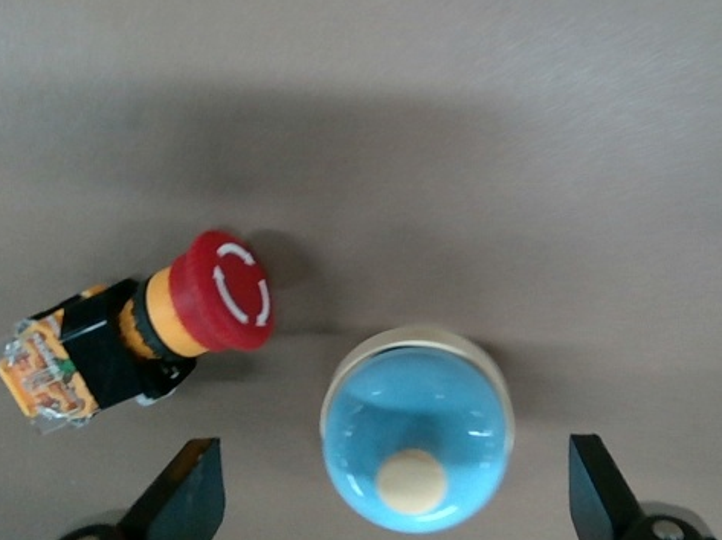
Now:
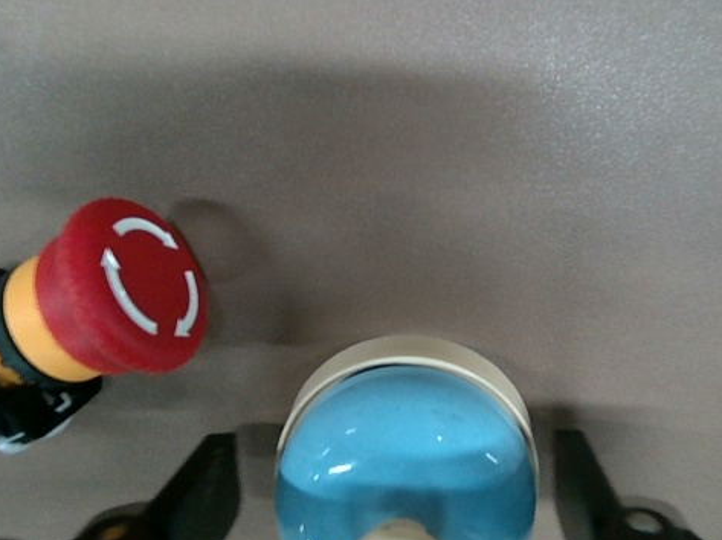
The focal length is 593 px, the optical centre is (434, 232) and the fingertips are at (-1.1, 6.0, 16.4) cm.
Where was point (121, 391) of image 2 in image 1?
[209, 367]
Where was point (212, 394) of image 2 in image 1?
[275, 369]
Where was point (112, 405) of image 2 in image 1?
[202, 377]
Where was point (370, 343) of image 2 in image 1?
[390, 333]
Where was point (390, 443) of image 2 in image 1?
[406, 401]
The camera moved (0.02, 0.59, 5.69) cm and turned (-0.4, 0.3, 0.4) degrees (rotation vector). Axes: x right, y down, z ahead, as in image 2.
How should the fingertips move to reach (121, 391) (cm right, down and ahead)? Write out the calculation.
In image 1: (209, 367)
Lens distortion: small
Without the rotation = (209, 367) rotated by (0.4, -0.3, -0.4) degrees = (207, 364)
Shift in x = 207 − 121 = 86 px
Pixels from centre = 207 − 434 = -227 px
Depth = (focal length × move right − pixels from centre × move ahead) ÷ shift = (593 × 0.02 − (-227) × 5.69) ÷ 86 = (11.86 − (-1291.63)) ÷ 86 = 1303.49 ÷ 86 = 15.2 cm
Right of the camera = (x − centre x) × depth ÷ focal length = (121 − 434) × 15.2 ÷ 593 = -8.0 cm
Down from the camera = (y − centre y) × depth ÷ focal length = (391 − 232) × 15.2 ÷ 593 = 4.1 cm
From the fingertips = (right, down, depth) − fingertips = (-8.0, 4.1, 15.2) − (-1.1, 6.0, 16.4) = (-6.9, -1.9, -1.2) cm
Between the fingers? no
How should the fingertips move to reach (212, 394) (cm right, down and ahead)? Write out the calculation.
In image 1: (275, 369)
Lens distortion: small
Without the rotation = (275, 369) rotated by (0.4, -0.3, -0.4) degrees = (273, 366)
Shift in x = 273 − 212 = 61 px
Pixels from centre = 273 − 434 = -161 px
Depth = (focal length × move right − pixels from centre × move ahead) ÷ shift = (593 × 0.02 − (-161) × 5.69) ÷ 61 = (11.86 − (-916.09)) ÷ 61 = 927.95 ÷ 61 = 15.2 cm
Right of the camera = (x − centre x) × depth ÷ focal length = (212 − 434) × 15.2 ÷ 593 = -5.7 cm
Down from the camera = (y − centre y) × depth ÷ focal length = (394 − 232) × 15.2 ÷ 593 = 4.2 cm
From the fingertips = (right, down, depth) − fingertips = (-5.7, 4.2, 15.2) − (-1.1, 6.0, 16.4) = (-4.6, -1.8, -1.2) cm
Between the fingers? no
